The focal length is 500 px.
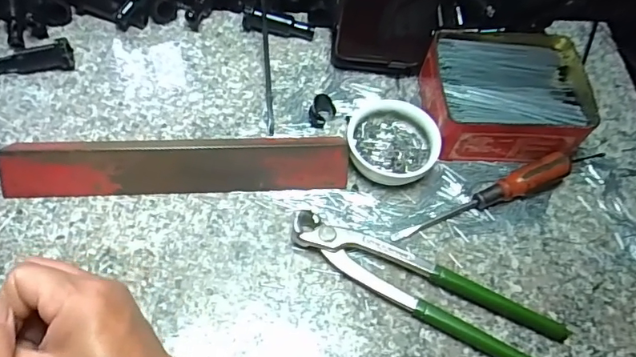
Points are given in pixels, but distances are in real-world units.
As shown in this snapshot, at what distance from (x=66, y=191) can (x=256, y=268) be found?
6.06 inches

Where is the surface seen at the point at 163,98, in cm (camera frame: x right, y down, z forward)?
(-13.4, -7.0, 43.6)

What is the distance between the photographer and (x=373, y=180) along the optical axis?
0.41 m

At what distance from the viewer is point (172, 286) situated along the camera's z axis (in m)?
0.35

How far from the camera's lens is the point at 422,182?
0.42m

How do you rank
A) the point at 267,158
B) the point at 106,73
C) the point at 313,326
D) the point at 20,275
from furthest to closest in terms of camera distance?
the point at 106,73, the point at 267,158, the point at 313,326, the point at 20,275

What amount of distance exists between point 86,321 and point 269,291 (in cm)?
15.7

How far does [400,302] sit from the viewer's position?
1.162ft

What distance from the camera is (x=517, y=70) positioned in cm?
45.6

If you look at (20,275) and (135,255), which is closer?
(20,275)

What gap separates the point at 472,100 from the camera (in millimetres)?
428

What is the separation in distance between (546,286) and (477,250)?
0.180 ft

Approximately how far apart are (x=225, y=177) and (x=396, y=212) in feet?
0.45

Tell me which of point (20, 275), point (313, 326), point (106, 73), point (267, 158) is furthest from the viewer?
point (106, 73)

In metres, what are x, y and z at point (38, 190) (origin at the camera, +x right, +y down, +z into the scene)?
(-0.209, 0.009, 0.365)

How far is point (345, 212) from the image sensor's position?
0.40 meters

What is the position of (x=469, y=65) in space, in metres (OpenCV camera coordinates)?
(0.129, -0.096, 0.446)

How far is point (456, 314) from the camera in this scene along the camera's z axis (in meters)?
0.36

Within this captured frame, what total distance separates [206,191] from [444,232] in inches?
7.40

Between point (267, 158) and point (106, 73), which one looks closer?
point (267, 158)

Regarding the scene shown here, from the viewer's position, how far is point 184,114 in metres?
0.43

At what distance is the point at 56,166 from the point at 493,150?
0.34 metres

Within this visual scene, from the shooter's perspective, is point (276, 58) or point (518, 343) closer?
point (518, 343)
